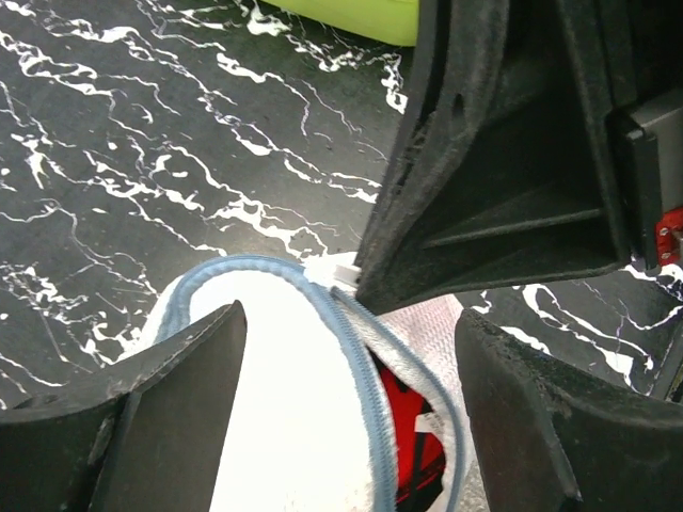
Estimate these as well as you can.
Point (x=496, y=156) appears at a camera distance of 0.111 m.
Point (x=616, y=96) is at a depth of 0.085 m.
Measured in 3D, the distance from point (x=572, y=289) to point (x=639, y=285) is 0.048 m.
Point (x=111, y=338) has a depth from the camera of 0.332 m.
